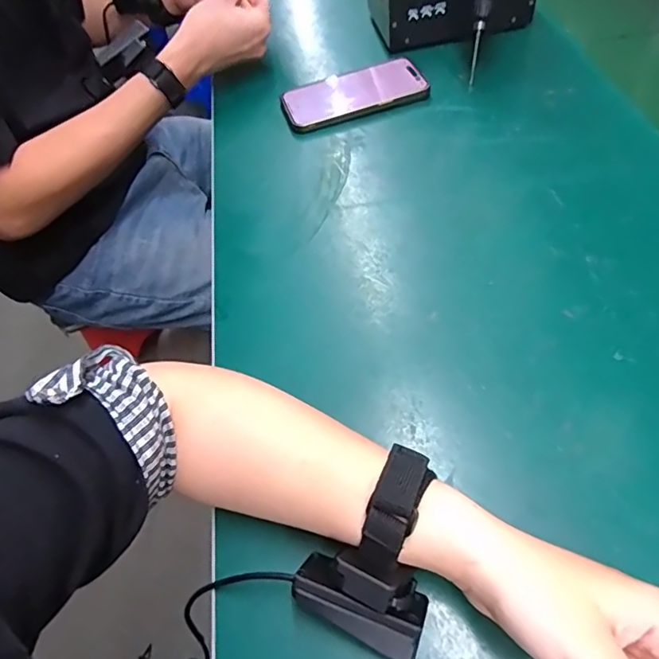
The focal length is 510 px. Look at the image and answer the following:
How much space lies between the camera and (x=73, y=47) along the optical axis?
735mm

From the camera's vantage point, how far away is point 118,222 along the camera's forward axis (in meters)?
0.690

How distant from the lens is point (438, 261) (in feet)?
1.424

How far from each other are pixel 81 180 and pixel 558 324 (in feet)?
1.677

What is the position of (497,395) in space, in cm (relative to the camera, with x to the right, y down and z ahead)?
(11.7, 4.6, 35.8)

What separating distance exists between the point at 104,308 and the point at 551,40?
2.207ft

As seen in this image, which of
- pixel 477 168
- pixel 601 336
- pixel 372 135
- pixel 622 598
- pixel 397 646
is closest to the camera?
pixel 622 598

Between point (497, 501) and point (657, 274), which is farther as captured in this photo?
point (657, 274)

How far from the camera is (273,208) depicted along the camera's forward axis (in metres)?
0.503

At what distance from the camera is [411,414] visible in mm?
361

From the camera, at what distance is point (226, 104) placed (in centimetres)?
62.0

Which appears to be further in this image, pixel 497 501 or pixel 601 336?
pixel 601 336

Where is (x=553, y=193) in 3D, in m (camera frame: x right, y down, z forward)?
(0.203, -0.124, 0.465)

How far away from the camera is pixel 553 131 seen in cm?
52.1

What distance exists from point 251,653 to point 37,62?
0.745 m

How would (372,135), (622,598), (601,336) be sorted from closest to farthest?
1. (622,598)
2. (601,336)
3. (372,135)

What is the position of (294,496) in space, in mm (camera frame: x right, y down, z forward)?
(-20, 92, 284)

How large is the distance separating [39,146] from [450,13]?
1.620 ft

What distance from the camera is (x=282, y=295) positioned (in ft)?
1.459

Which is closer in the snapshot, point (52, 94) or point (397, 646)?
point (397, 646)

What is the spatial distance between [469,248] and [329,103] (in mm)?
259

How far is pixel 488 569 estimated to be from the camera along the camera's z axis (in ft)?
0.795

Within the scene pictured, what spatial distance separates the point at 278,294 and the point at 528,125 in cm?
32.0
